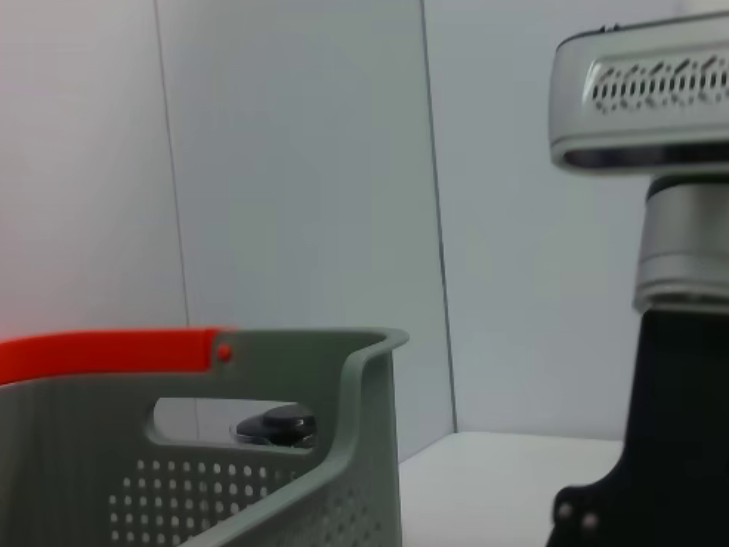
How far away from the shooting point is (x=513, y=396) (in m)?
0.93

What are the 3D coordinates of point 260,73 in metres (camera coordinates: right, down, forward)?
(-0.081, -0.157, 0.700)

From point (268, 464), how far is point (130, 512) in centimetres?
9.4

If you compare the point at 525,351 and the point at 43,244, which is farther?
the point at 525,351

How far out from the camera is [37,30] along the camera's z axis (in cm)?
53.0

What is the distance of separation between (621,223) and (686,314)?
0.53 m

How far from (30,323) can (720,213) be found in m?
0.38

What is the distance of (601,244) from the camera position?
863mm

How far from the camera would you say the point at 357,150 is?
0.81 metres

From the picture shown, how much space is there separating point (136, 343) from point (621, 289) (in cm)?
51.7

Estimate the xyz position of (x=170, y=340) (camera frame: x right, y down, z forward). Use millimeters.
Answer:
(-106, 37, 493)

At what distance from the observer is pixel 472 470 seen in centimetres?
82.4

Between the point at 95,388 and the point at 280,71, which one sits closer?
the point at 95,388

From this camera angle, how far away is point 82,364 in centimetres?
51.3

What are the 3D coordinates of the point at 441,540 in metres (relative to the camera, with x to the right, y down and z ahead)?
(0.056, 0.196, 0.670)

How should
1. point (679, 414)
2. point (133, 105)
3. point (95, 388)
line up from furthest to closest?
point (133, 105), point (95, 388), point (679, 414)

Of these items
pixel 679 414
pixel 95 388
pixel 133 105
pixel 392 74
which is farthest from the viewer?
pixel 392 74

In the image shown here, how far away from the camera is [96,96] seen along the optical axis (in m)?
0.57

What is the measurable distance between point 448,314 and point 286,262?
276 mm

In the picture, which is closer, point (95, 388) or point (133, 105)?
point (95, 388)

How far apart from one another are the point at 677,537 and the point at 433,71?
0.66m

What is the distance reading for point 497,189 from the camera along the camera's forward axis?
902 mm

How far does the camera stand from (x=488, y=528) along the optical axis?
68.4cm
